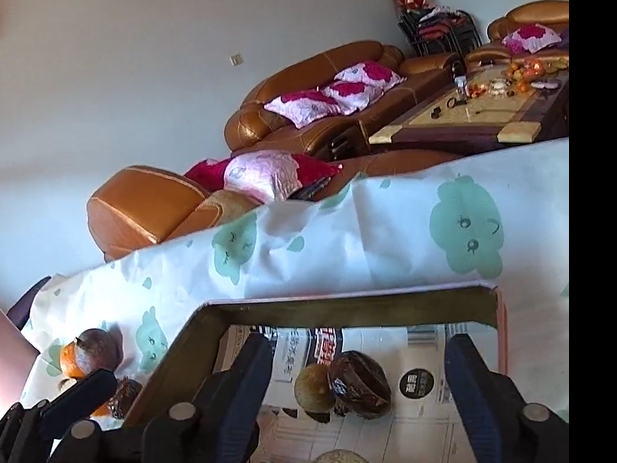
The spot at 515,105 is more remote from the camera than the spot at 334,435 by 1.10 m.
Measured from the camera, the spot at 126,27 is 2.15 m away.
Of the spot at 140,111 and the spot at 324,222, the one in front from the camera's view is the spot at 324,222.
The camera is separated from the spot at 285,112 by 2.42 m.
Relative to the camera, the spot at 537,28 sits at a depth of 2.28 m.
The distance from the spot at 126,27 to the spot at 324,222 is 2.71 m.
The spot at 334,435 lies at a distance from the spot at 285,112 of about 2.43 m.
